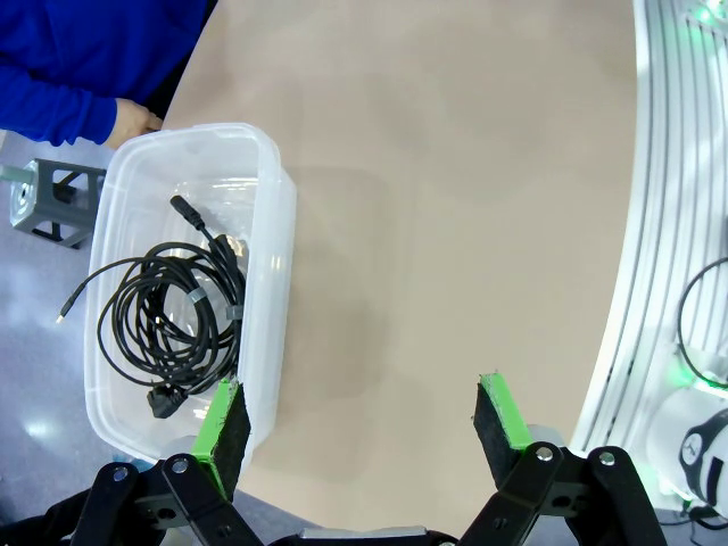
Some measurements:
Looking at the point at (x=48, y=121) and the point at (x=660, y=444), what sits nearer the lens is the point at (x=660, y=444).
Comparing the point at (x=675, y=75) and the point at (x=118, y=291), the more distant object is the point at (x=675, y=75).
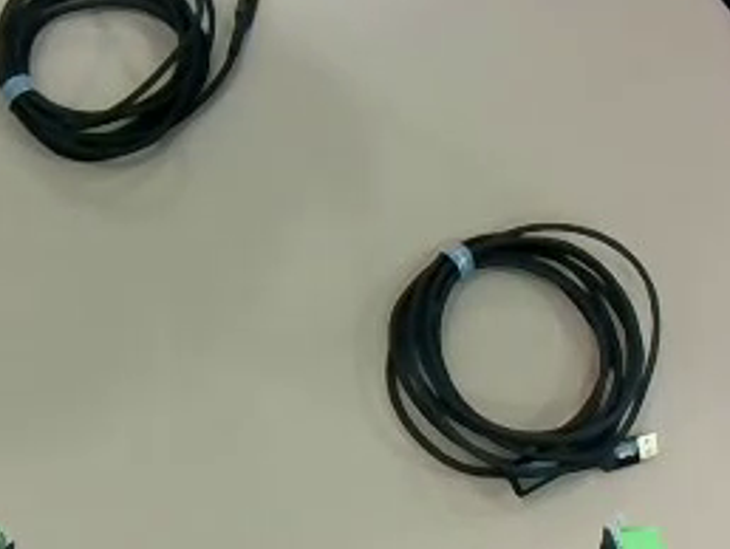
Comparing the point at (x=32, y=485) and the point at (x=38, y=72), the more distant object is the point at (x=38, y=72).
